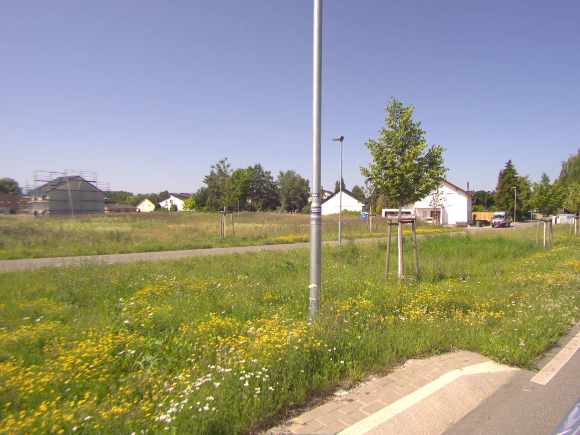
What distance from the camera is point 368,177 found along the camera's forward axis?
893 cm

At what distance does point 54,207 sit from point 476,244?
7934 centimetres

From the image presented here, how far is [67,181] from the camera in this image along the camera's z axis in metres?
76.3

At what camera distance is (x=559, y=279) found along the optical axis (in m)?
7.36

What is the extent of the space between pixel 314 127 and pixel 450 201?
65.4 metres

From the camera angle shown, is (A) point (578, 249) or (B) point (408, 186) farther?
(A) point (578, 249)

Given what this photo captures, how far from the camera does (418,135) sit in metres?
8.89

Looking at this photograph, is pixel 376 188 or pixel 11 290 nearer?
pixel 11 290

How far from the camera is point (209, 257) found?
12.4 m

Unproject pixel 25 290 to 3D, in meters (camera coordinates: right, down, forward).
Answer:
(-4.80, 1.28, 6.84)

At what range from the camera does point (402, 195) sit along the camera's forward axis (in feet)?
29.5

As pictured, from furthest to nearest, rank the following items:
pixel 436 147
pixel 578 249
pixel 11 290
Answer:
pixel 578 249 → pixel 436 147 → pixel 11 290

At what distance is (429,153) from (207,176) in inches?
559

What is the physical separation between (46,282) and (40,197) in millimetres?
77714

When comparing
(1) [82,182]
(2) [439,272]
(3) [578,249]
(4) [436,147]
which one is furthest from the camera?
(1) [82,182]

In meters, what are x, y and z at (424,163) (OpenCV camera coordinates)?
(3.40, -1.31, 8.88)

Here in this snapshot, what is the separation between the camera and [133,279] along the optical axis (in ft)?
28.3

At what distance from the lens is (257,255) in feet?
43.7

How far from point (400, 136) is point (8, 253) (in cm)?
1366

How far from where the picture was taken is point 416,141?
29.0 feet

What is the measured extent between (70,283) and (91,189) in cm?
8375

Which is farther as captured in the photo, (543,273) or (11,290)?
(543,273)

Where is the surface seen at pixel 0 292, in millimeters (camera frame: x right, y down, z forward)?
(-5300, 1323, 6903)
